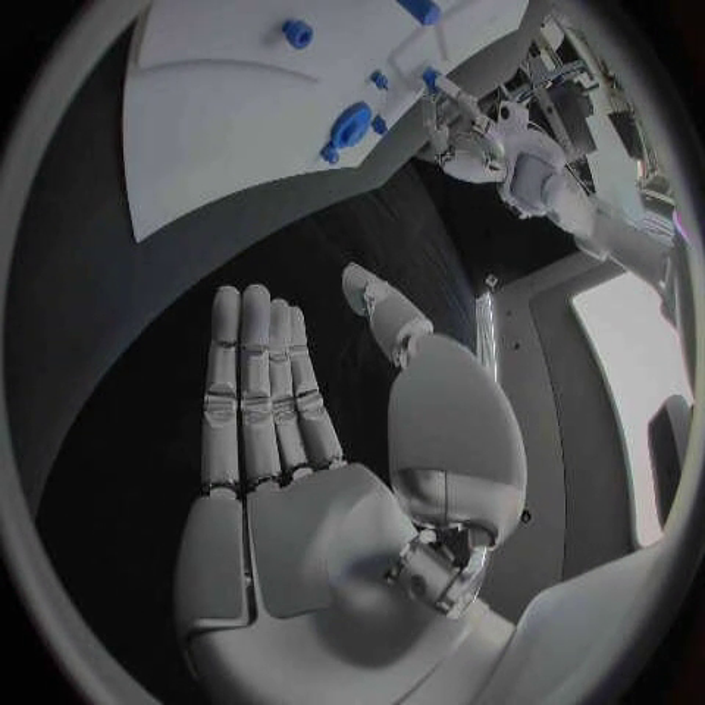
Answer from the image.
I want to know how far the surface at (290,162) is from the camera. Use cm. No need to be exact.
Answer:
19 cm
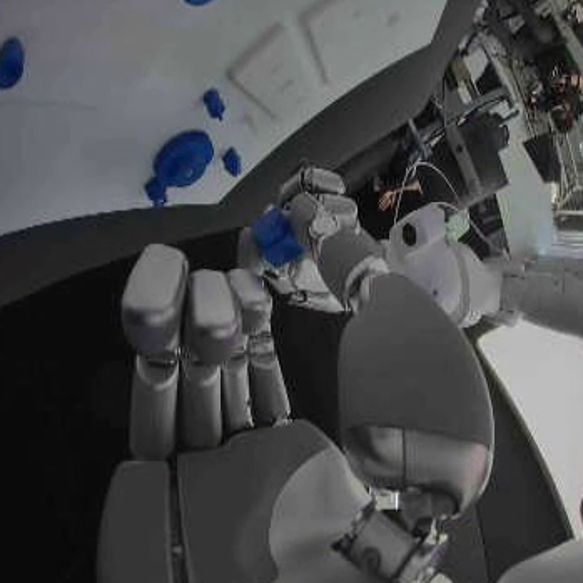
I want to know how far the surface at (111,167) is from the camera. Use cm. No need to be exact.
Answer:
14 cm
